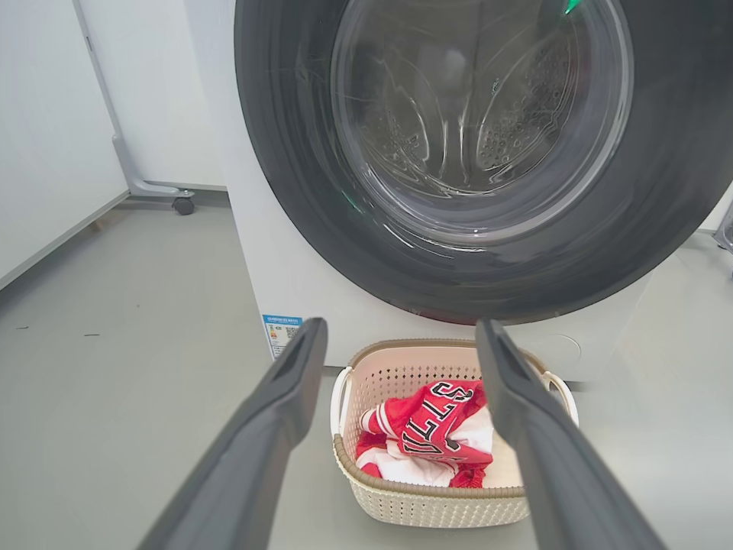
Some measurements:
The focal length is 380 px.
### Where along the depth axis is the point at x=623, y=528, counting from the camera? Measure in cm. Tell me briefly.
The point at x=623, y=528 appears at a camera distance of 4.9 centimeters.

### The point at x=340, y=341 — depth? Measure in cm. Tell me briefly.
In camera coordinates, the point at x=340, y=341 has a depth of 62.3 centimeters.

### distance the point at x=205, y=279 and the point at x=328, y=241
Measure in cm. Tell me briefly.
Measured in 3D, the distance from the point at x=205, y=279 to the point at x=328, y=241 is 58.4 centimeters.

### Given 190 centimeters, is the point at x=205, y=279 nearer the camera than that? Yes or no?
yes

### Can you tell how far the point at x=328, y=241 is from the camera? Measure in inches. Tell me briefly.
The distance between the lens and the point at x=328, y=241 is 18.7 inches.

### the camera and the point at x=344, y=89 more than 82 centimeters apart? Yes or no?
no

